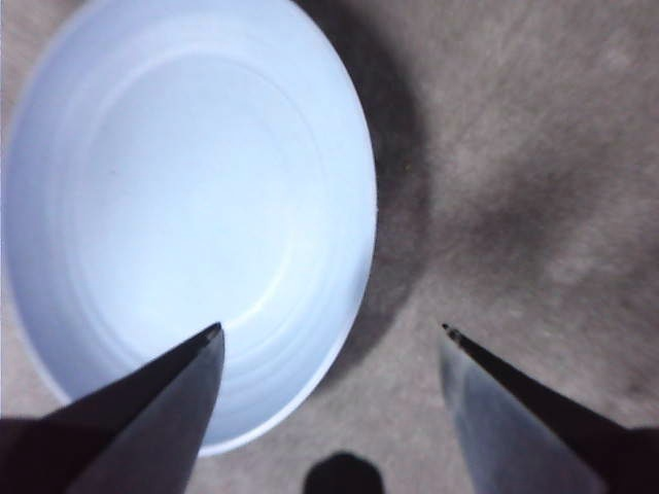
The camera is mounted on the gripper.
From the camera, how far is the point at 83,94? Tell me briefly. Close to 224 mm.
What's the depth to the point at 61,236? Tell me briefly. The camera is 237 mm from the point at 61,236.
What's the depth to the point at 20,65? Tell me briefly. I'd estimate 264 mm.
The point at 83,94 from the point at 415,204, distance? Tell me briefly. That's roughly 169 mm.
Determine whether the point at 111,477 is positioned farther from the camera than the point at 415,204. No.
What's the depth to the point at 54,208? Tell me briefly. I'd say 236 mm.
